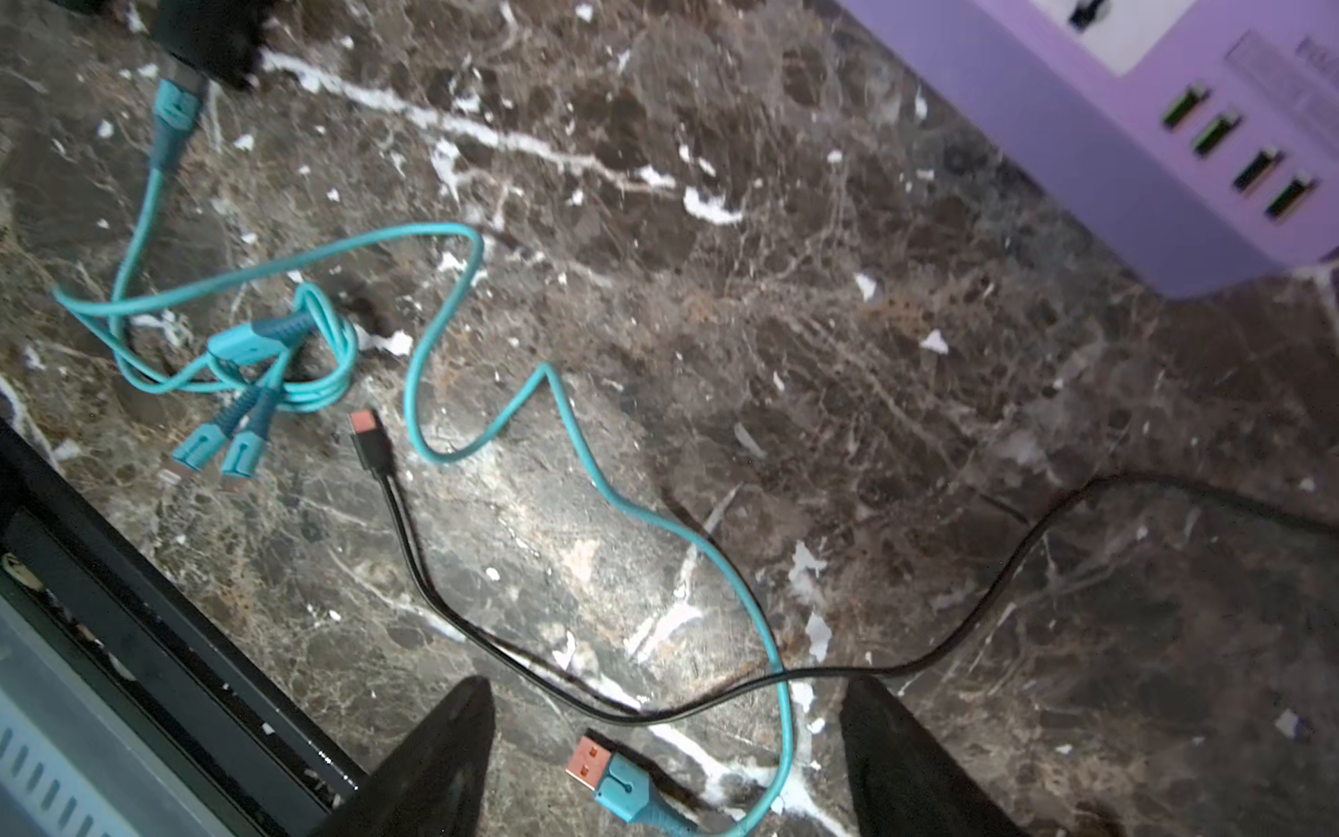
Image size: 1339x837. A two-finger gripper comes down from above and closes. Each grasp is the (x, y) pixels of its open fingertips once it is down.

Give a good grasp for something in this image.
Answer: [[928, 571], [997, 630]]

